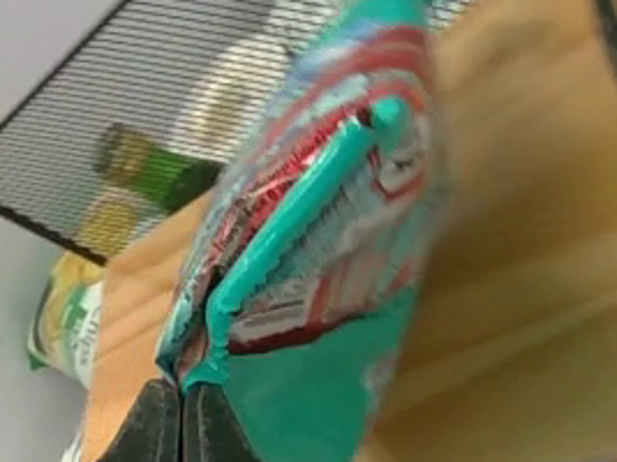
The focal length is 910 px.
(1) What's the distance from my viewpoint to the surface at (153, 211)? Report lengths in mm. A rough figure will do.
Solution: 424
(2) What's the as-the-crow-flies distance from the surface at (472, 379) to the surface at (216, 287)? Report lengths in mm. A rough figure will do.
Solution: 110
(3) Checking: how far is the surface at (197, 345) from my camera right now? Report lengths in mm. A rough figure will do.
Solution: 140
(4) If you measured from the camera, would the surface at (551, 458) or the surface at (352, 160) be closer?
Solution: surface at (352, 160)
(5) Is the surface at (216, 287) more remote from the camera than the surface at (606, 98)? Yes or no?
Solution: no
(6) Q: distance between the surface at (153, 211) and the surface at (606, 98)? Report lengths in mm. A rough figure will do.
Solution: 237
